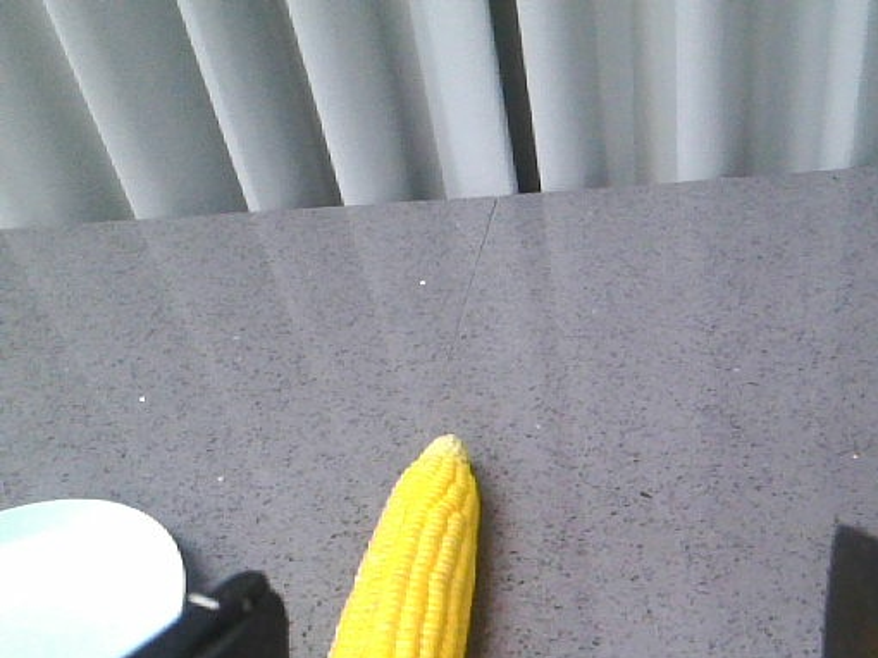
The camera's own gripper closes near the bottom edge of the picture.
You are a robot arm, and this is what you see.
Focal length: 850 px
Would a move to the left bring the gripper in line with the plate at column 69, row 579? Write 1 for yes and 0 for no. 1
Lateral offset, tool tip to the corn at column 401, row 629 (millimeters)? left: 58
In the gripper's frame of reference, is the corn at column 401, row 629 up or down from the jaws' axis, and how much (millimeters)? down: 122
From where this photo was taken, how far away is the corn at column 401, row 629 (millimeters)? Leave out the unit. 316
distance camera the plate at column 69, row 579
Report lengths in millimeters. Leave out the unit. 413
